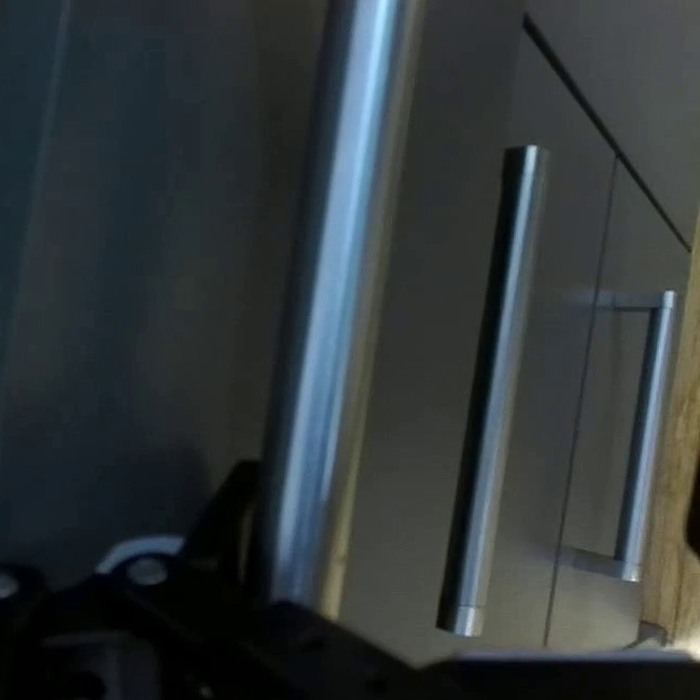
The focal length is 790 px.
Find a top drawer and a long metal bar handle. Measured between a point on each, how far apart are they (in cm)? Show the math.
Top drawer: at (138, 268), depth: about 15.2 cm
Long metal bar handle: at (331, 324), depth: about 13.2 cm
Offset in the image plane: about 3.9 cm
Depth offset = 15.2 - 13.2 = 2.0 cm
Total distance = sqrt(offset in the image plane^2 + depth offset^2) = sqrt(3.9^2 + 2.0^2) = 4.4 cm
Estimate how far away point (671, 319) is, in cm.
47.7
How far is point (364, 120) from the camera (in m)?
0.134
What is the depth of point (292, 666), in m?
0.086
